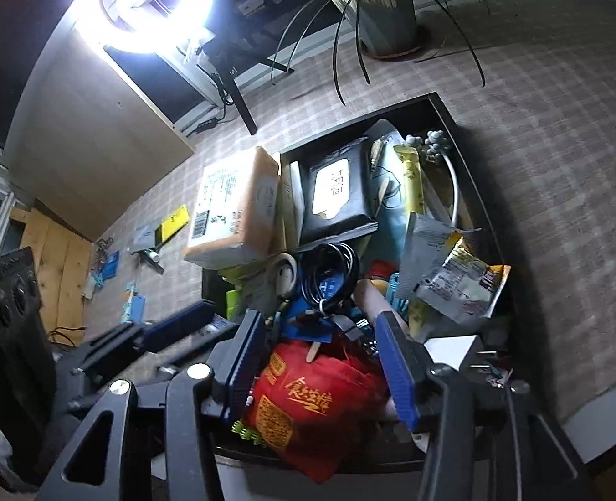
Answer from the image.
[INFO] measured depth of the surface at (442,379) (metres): 0.068
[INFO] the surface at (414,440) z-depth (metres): 0.162
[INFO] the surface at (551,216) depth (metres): 0.197
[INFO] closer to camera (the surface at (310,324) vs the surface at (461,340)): surface at (461,340)
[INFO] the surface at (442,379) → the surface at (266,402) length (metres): 0.170
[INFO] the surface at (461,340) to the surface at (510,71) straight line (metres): 0.381
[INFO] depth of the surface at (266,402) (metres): 0.198
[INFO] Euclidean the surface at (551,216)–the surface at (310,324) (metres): 0.258
